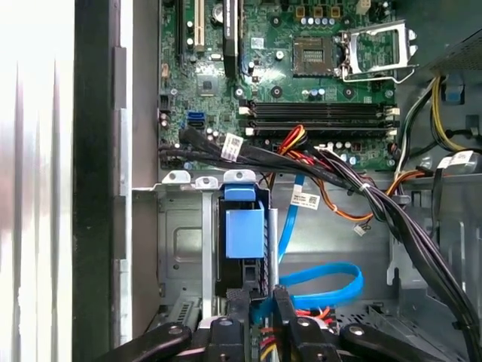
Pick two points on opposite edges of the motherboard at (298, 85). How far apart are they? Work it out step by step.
True size ≈ 24.2 cm
Endpoints: (160, 85), (393, 85)
Size in the image = 393 − 160 = 233 px
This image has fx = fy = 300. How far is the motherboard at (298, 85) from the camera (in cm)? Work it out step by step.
Depth = focal length × true size / size in the image = 300 × 24.2 / 233 = 31.2 cm
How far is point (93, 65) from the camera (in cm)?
14.6
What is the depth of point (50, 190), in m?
0.31
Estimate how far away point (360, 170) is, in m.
0.31
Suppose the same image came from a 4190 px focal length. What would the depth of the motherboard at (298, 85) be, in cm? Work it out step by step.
Depth = focal length × true size / size in the image = 4190 × 24.2 / 233 = 435.2 cm
